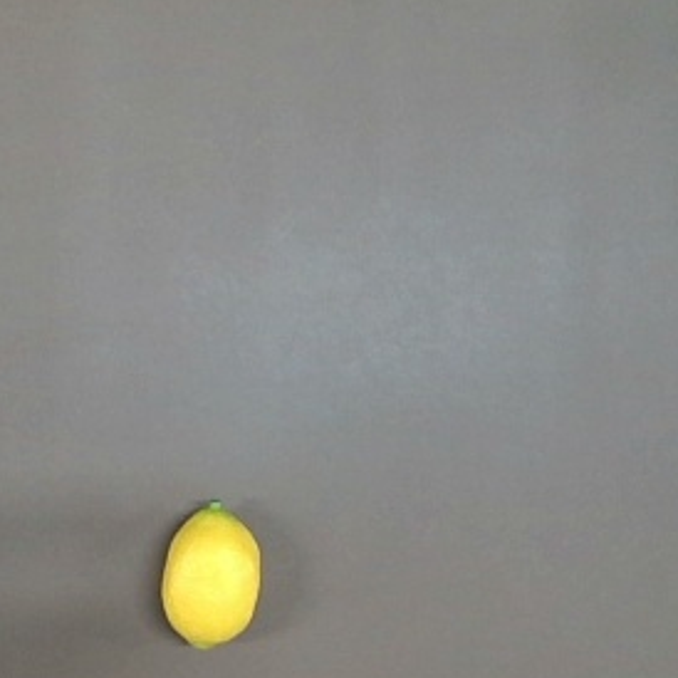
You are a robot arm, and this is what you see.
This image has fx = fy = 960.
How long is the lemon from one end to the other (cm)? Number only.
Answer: 8.6
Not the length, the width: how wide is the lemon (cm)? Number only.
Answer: 5.7
